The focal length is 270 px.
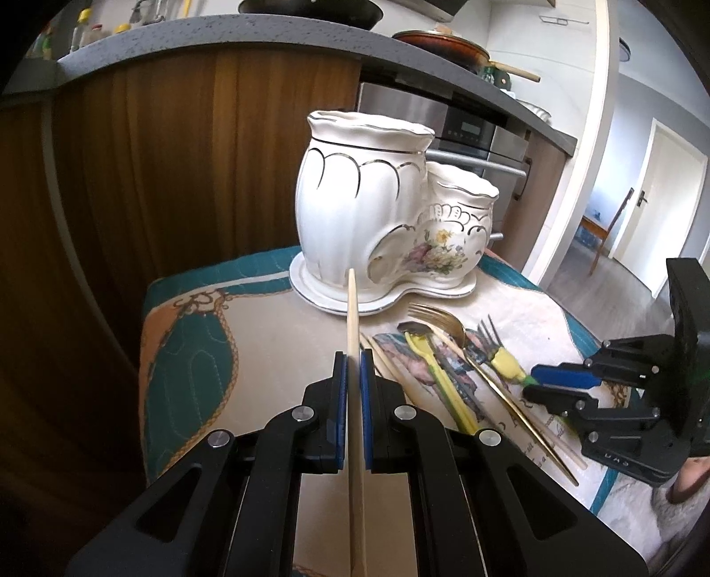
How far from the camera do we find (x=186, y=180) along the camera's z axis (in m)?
0.30

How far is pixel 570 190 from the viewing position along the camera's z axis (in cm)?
83.4

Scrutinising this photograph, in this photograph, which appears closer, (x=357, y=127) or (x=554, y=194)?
(x=357, y=127)

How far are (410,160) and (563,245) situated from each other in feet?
4.37

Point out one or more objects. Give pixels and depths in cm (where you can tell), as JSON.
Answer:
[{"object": "single wooden chopstick", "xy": [352, 310], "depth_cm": 14.9}, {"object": "gold fork", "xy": [437, 320], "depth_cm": 23.9}, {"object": "doorway", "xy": [644, 199]}, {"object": "wooden cabinet", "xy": [177, 168], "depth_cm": 28.6}, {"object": "white double ceramic holder", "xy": [376, 213], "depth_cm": 15.8}]

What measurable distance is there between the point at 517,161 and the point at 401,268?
0.73 m

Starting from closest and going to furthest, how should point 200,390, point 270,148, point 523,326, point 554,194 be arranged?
point 200,390 → point 523,326 → point 270,148 → point 554,194

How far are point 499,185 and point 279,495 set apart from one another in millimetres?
832

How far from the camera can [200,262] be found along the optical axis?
0.39 meters

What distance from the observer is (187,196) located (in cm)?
31.7

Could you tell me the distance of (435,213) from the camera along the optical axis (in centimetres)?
19.0

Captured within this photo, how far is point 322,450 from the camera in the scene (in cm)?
6.9

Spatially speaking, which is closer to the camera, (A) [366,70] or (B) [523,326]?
(B) [523,326]

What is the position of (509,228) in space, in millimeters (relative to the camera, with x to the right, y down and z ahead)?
(546, -229, 841)

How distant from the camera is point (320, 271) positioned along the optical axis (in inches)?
7.88

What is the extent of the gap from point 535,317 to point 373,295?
0.653ft

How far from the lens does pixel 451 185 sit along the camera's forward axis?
0.18 metres

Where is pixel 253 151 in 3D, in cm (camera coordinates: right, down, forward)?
(-14.4, -20.1, 33.2)
